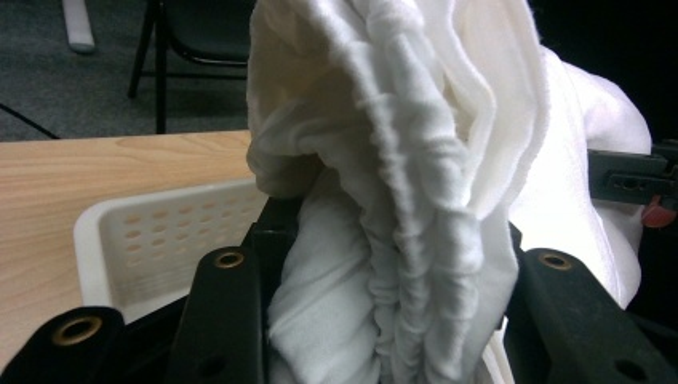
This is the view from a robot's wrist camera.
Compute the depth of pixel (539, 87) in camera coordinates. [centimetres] 6.4
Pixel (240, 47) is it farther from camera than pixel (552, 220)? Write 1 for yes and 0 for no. 1
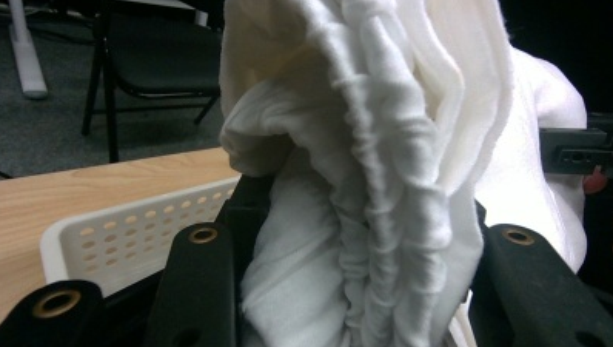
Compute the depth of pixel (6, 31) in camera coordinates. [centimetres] 142.3
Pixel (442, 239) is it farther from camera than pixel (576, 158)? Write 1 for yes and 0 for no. 0
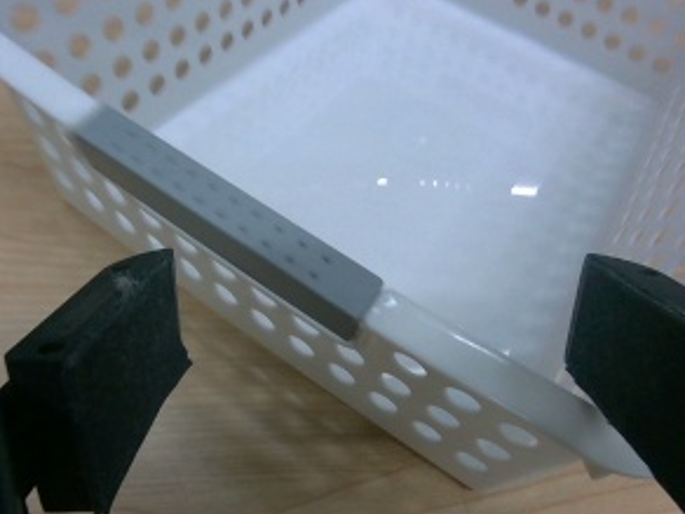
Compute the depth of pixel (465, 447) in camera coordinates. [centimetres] 12.6
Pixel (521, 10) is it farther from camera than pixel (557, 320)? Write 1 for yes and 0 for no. 1
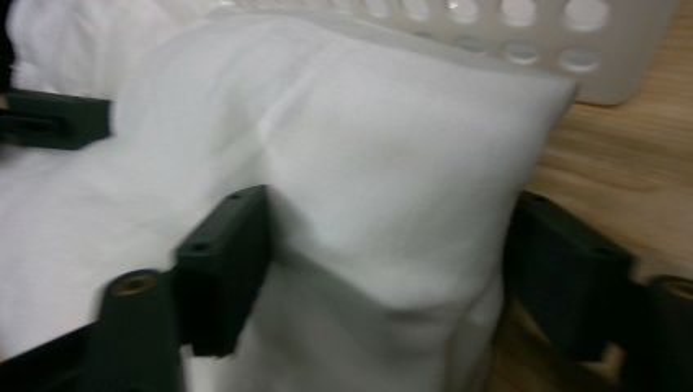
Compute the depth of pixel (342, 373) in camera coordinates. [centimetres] 8.5
